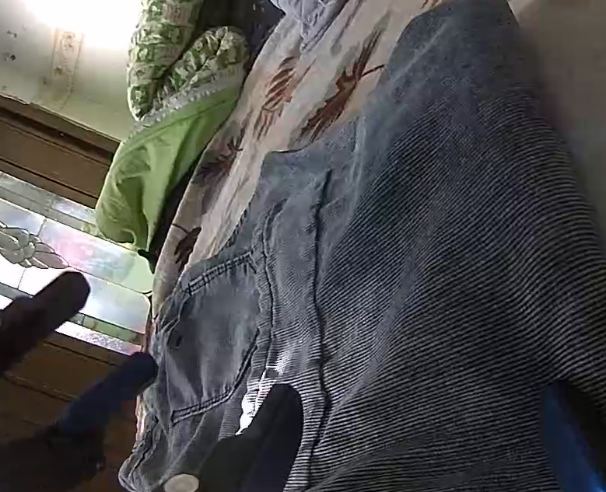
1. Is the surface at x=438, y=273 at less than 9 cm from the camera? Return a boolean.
False
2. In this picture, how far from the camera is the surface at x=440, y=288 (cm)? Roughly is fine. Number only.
13
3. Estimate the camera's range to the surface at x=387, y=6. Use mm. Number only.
363
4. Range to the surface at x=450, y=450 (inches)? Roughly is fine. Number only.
5
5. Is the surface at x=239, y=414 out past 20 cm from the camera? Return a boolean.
True
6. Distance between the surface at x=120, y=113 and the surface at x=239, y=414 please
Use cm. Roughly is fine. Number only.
134
